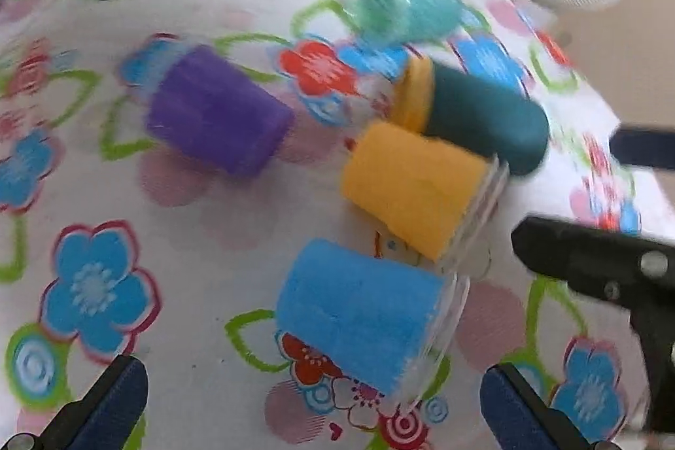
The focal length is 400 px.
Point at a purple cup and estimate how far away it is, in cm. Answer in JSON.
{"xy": [213, 114], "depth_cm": 21.0}
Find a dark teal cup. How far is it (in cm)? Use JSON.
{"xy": [488, 114], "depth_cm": 23.2}
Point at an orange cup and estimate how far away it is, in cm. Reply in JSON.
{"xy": [411, 184], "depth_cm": 20.7}
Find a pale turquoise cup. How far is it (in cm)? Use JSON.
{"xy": [403, 4], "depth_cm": 25.0}
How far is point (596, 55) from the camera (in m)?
0.986
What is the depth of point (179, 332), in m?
0.224
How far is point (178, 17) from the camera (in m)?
0.307
